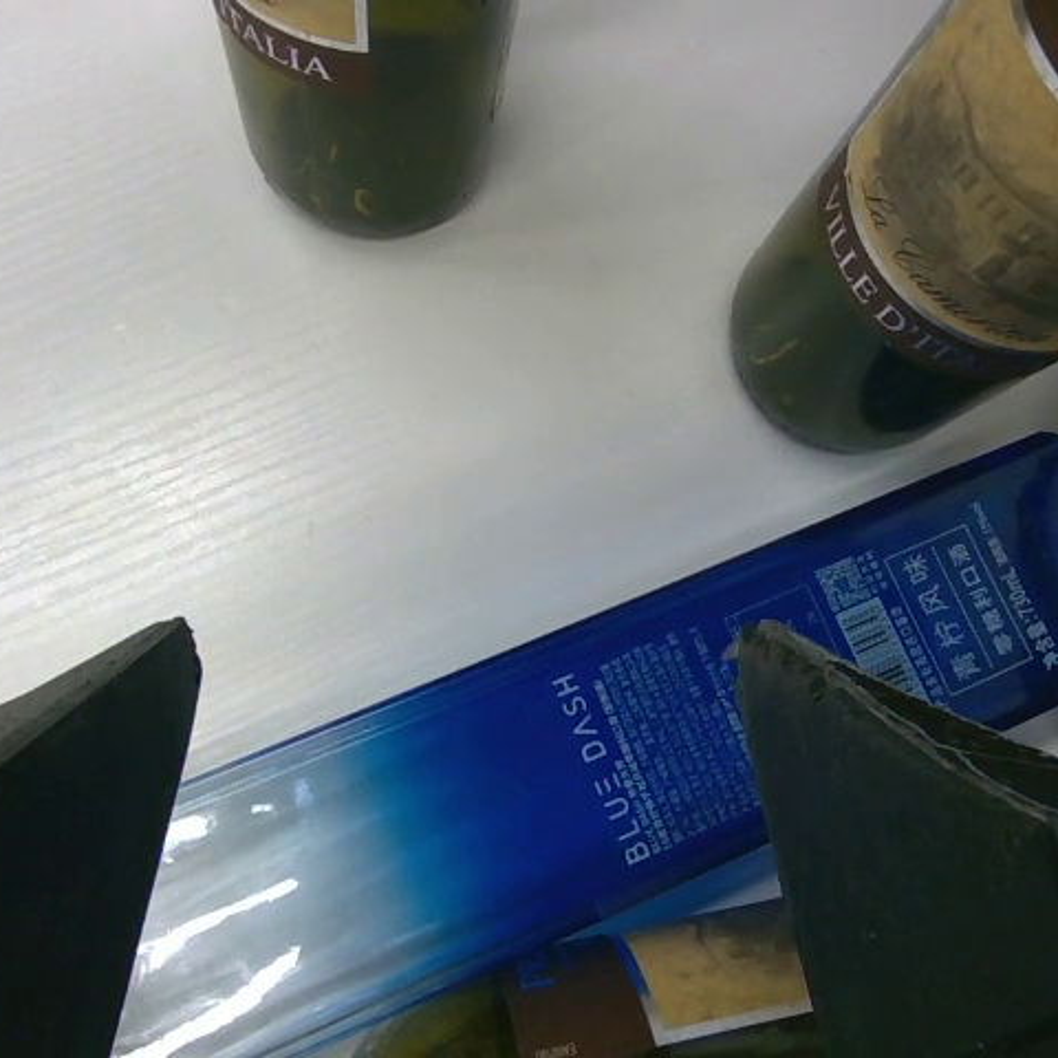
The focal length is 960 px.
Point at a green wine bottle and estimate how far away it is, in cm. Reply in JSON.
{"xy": [364, 76], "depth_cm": 21.3}
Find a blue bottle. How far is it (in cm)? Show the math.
Location: (397, 849)
Endpoints: (556, 632), (662, 889)
Size in pixels = sqrt((662 - 556)^2 + (889 - 632)^2) = 278 px
Actual size: about 5.8 cm
Distance = focal length * actual size / size in pixels = 960 * 5.8 / 278 = 20.0 cm
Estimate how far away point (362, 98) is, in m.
0.22
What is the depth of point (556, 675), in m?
0.21
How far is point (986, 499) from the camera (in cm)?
22.2
